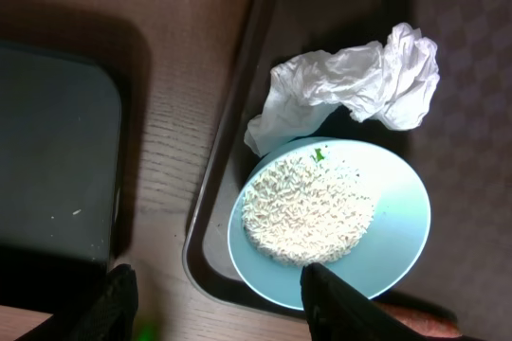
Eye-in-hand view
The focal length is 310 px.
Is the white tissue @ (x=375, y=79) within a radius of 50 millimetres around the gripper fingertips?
no
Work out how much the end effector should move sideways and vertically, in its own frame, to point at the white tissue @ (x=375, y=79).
84 millimetres to the right, 45 millimetres up
